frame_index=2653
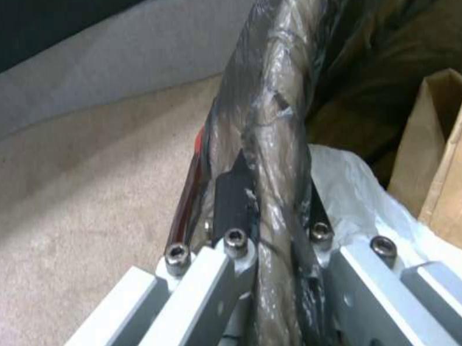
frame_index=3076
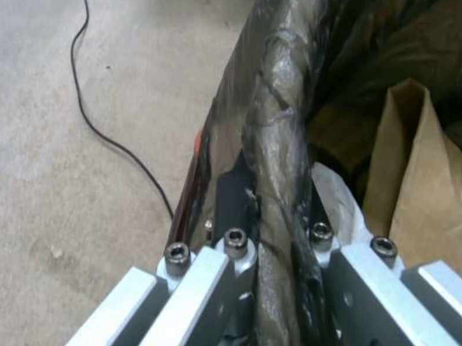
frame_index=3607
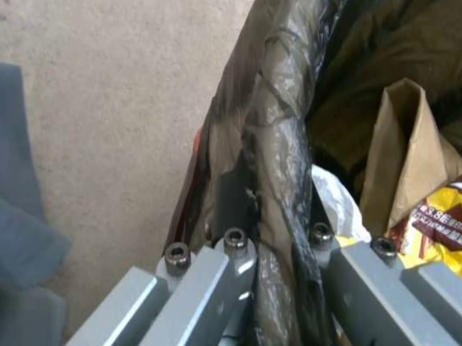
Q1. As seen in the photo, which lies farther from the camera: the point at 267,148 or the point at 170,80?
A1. the point at 170,80

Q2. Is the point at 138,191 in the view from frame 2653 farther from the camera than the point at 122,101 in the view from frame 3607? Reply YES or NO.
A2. YES

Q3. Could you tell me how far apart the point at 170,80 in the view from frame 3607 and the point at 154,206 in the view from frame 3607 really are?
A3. about 6.1 inches

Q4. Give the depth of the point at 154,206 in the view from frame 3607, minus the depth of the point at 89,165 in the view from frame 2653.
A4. -8.9 inches

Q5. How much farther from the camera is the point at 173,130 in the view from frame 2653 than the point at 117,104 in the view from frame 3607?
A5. 7.4 inches

